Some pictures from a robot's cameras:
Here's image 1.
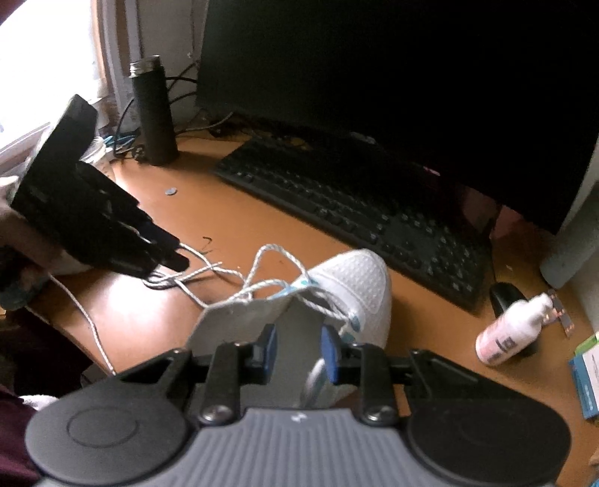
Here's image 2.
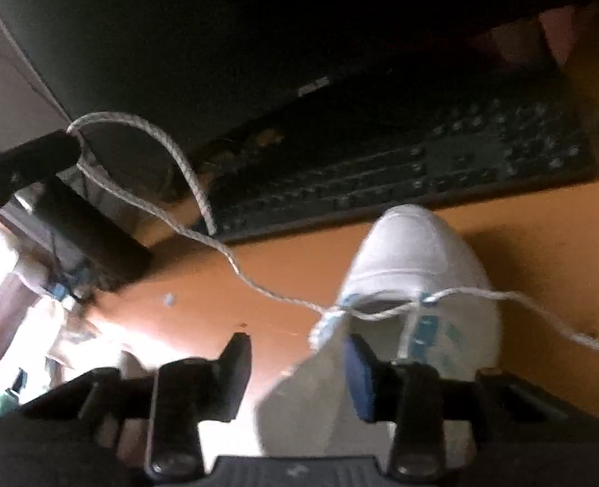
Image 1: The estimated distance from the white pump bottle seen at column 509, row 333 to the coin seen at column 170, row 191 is 497 millimetres.
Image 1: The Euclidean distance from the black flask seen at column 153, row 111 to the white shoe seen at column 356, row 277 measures 433 millimetres.
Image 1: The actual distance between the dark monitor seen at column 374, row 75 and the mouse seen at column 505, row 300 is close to 312 millimetres.
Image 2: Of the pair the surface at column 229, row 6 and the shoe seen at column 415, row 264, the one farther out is the surface at column 229, row 6.
